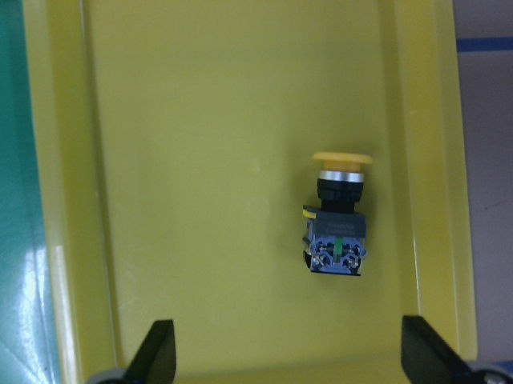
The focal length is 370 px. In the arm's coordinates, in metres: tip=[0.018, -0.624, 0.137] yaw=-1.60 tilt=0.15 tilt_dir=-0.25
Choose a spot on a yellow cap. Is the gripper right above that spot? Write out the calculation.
Yellow cap: pixel (341, 162)
Where the gripper would land: (268, 271)
Offset right in the picture ≈ 0.053 m
Offset up in the picture ≈ 0.083 m
Picture right, in the arm's axes = (cos(yaw), sin(yaw)) = (cos(-1.60), sin(-1.60)) = (-0.029, -1.000)
Picture up, in the arm's axes = (-sin(yaw), cos(yaw)) = (1.000, -0.029)
Move = offset right · picture right + offset up · picture up = 0.053 · (-0.029, -1.000) + 0.083 · (1.000, -0.029) = (0.081, -0.055) m
Goal = tip + move = (0.018, -0.624) + (0.081, -0.055) = (0.099, -0.679) m
Length of the move = √(0.081² + (-0.055)²) = 0.098 m
Lined up (within 0.02 m)? 0.098 ≥ 0.02, so no
